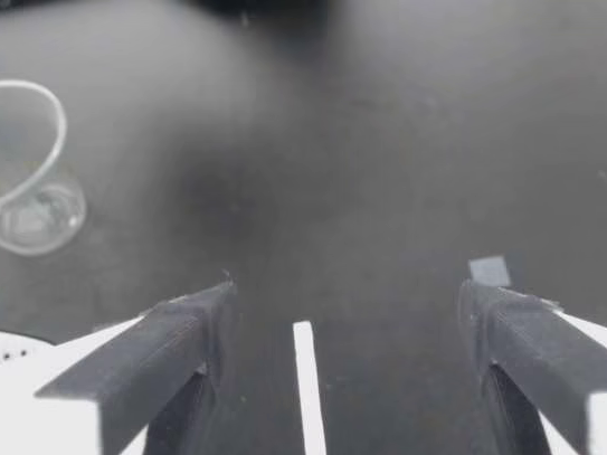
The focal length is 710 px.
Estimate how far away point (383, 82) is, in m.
0.463
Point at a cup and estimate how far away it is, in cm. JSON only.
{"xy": [28, 204], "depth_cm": 38.0}
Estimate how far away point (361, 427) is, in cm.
35.0
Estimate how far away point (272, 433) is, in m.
0.353
